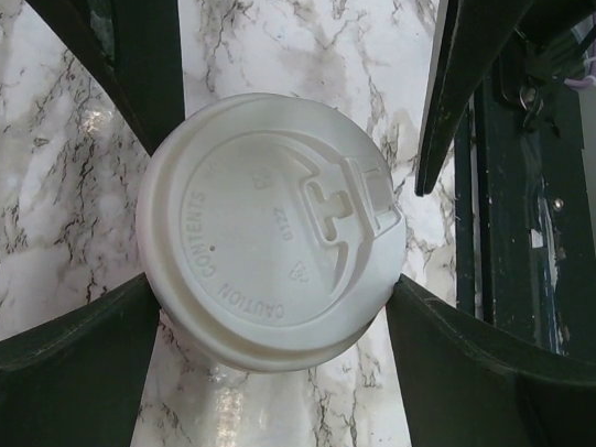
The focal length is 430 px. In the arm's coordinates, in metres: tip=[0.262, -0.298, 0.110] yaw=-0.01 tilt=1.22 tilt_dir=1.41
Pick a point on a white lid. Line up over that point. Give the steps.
White lid: at (271, 222)
Going straight down, the gripper lands at: (272, 285)
Error right in the image ≈ -0.009 m
Error up in the image ≈ 0.014 m
Image right, in the arm's axes = (cos(yaw), sin(yaw)) = (cos(-0.01), sin(-0.01)) = (1.000, -0.010)
Image up, in the arm's axes = (-sin(yaw), cos(yaw)) = (0.010, 1.000)
Move = error right × image right + error up × image up = -0.009 × (1.000, -0.010) + 0.014 × (0.010, 1.000) = (-0.009, 0.014) m
Target = tip + move = (0.262, -0.298) + (-0.009, 0.014) = (0.253, -0.284) m
Length of the move = √((-0.009)² + 0.014²) = 0.017 m
Lined up before the move (within 0.02 m)? 0.017 < 0.02, so yes
